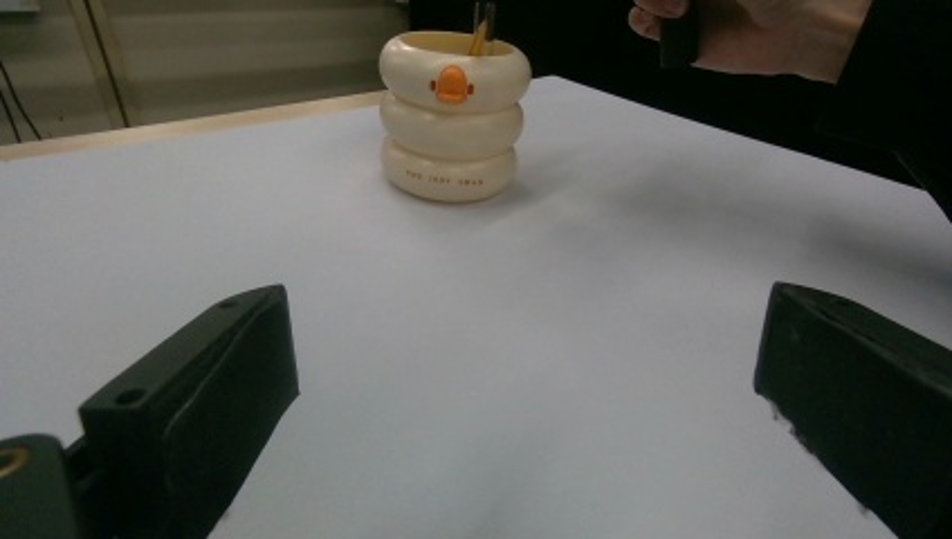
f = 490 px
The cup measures 0.097 m across.
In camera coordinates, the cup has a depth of 0.312 m.
